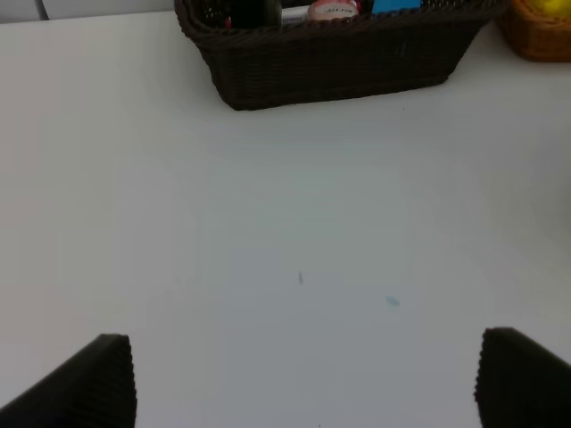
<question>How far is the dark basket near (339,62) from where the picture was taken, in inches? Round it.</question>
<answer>19</answer>
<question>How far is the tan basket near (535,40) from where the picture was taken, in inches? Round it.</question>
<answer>21</answer>
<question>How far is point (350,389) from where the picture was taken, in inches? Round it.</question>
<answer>14</answer>
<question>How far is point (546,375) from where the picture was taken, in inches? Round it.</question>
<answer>4</answer>
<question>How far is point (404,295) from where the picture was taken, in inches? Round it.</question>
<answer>16</answer>
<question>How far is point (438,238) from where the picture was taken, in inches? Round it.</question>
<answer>17</answer>
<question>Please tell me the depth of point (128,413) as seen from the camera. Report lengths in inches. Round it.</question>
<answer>5</answer>
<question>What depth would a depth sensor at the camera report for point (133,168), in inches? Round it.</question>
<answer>19</answer>
